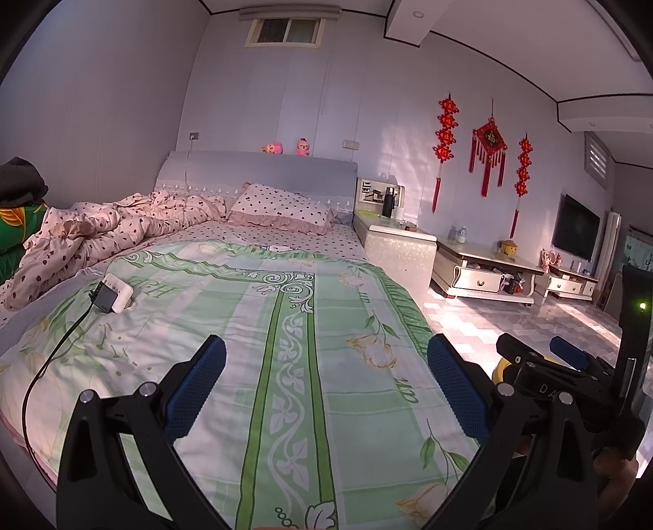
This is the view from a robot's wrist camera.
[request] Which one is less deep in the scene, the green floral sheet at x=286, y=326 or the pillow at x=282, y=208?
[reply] The green floral sheet
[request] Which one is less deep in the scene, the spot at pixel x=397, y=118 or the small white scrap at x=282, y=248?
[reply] The small white scrap at x=282, y=248
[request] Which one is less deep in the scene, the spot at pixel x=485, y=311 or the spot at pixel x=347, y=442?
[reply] The spot at pixel x=347, y=442
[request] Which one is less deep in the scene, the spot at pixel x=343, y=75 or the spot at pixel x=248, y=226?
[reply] The spot at pixel x=248, y=226
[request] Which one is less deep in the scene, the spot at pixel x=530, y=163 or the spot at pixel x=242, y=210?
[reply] The spot at pixel x=242, y=210
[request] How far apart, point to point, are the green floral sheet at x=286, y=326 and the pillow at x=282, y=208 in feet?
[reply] 4.6 ft
